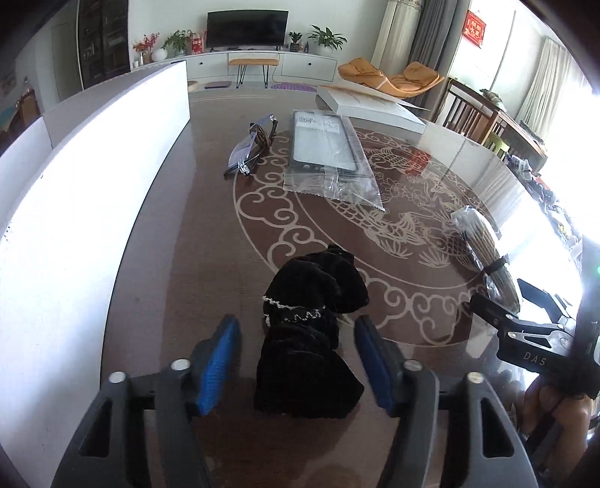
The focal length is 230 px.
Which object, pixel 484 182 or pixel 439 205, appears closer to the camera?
pixel 439 205

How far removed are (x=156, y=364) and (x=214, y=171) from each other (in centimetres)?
18.4

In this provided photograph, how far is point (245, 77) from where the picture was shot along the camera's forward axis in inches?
75.26

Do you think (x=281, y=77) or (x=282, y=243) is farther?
(x=281, y=77)

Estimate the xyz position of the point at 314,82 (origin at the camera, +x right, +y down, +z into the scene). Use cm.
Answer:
(23.6, -206.4, 208.7)

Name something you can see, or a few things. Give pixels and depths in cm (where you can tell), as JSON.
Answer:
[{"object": "clear bag", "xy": [326, 149]}, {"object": "long white board", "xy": [93, 180]}, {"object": "smaller clear packet", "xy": [251, 144]}, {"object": "black cloth pouch", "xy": [311, 338], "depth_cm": 10.3}]

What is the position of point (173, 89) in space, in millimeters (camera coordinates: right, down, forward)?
(-145, -208, 194)

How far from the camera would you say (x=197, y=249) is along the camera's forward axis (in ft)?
0.529

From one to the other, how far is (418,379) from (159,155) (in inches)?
11.13

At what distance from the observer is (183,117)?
255 millimetres

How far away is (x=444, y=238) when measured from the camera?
207mm

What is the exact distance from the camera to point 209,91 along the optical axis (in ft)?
1.237

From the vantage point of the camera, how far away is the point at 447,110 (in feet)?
5.187

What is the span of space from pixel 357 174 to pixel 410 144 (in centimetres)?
21.3

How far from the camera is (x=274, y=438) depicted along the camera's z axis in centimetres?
10.1

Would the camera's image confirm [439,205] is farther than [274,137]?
No

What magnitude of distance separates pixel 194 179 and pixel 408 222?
8.55 inches

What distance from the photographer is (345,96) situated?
362mm
